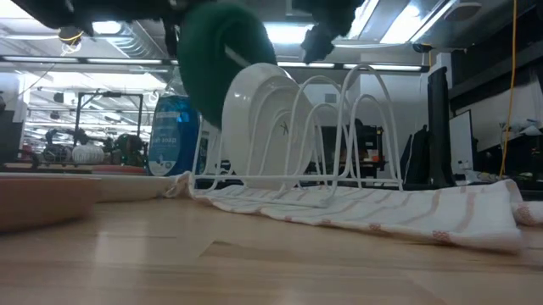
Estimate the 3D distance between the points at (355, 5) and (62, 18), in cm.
45.3
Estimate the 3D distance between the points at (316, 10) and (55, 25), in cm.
42.7
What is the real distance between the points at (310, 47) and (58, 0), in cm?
38.5
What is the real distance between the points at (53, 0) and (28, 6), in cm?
3.3
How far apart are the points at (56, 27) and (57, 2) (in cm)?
5.4
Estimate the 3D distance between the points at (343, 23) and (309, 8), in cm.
9.1
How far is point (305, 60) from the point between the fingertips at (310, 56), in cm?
1.9
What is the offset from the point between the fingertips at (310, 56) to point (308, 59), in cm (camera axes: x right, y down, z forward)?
0.0, -0.1, 1.9
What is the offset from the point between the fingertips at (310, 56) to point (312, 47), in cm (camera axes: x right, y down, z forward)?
0.1, -0.7, -2.1
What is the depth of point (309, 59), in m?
0.470
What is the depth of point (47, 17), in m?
0.412
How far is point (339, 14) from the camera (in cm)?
43.2
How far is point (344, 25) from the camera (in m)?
0.431
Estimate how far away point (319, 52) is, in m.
0.481
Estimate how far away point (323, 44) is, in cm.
43.0
